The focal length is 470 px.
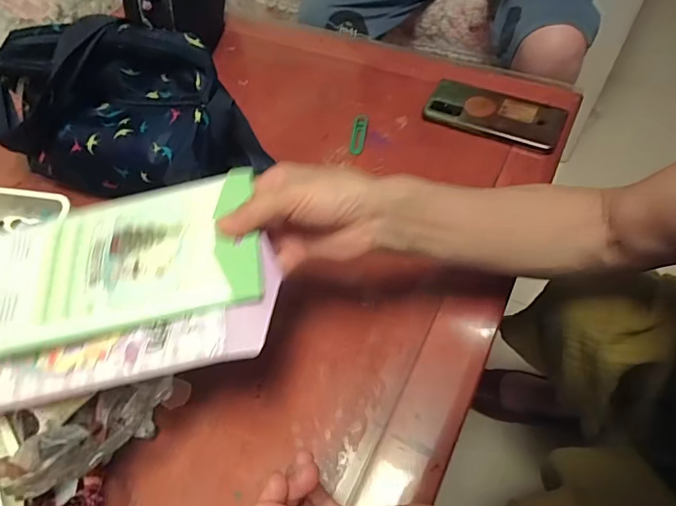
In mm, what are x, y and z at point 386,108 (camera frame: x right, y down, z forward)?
(63, -188, 613)

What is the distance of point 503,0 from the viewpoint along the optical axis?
823mm

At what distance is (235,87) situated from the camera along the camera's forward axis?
667mm

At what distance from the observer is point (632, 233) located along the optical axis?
1.178ft

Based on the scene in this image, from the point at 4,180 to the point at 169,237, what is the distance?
414 mm

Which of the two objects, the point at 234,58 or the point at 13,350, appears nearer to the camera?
the point at 13,350

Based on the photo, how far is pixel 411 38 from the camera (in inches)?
41.11

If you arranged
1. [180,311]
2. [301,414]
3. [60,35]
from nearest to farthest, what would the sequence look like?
[180,311] < [301,414] < [60,35]

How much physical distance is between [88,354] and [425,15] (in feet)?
3.193

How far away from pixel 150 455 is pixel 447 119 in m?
0.479

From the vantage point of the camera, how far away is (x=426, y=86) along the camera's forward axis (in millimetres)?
632

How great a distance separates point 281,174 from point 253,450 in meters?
0.227

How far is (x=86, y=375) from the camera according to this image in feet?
0.997

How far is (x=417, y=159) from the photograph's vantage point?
1.823 ft

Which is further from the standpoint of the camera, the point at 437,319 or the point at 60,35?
the point at 60,35

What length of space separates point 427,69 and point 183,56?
0.342 m

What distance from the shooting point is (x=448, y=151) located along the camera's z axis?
559 millimetres

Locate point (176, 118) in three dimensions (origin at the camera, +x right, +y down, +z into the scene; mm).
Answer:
(-167, -140, 488)

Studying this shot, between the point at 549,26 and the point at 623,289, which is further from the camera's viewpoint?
the point at 549,26

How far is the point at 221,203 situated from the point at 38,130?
0.318m

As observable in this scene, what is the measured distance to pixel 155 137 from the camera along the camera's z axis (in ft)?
1.595

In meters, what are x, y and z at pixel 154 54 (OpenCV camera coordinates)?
(-0.180, -0.195, 0.462)

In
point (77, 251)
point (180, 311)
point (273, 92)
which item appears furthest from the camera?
point (273, 92)
